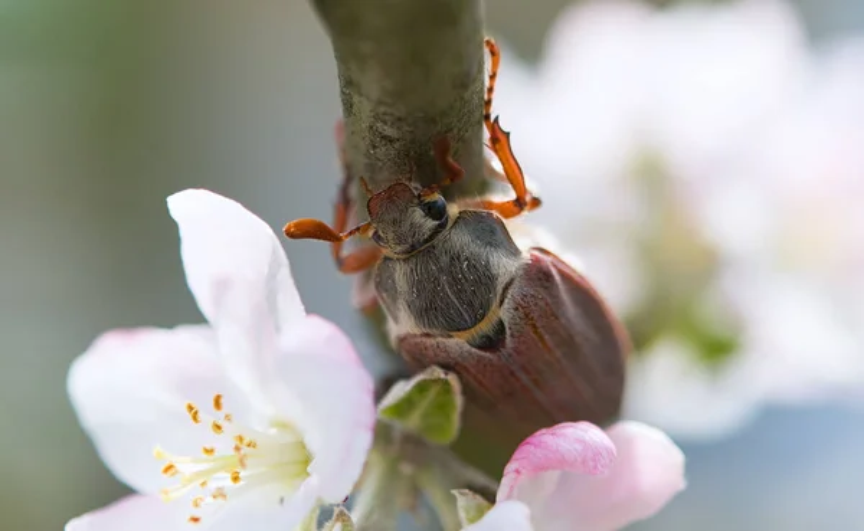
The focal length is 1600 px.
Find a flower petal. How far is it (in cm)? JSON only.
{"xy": [236, 281], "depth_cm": 8.8}
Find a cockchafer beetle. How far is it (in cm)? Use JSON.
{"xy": [484, 298], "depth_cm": 9.0}
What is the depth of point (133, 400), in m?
0.098
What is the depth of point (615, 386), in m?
0.097
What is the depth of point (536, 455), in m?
0.083
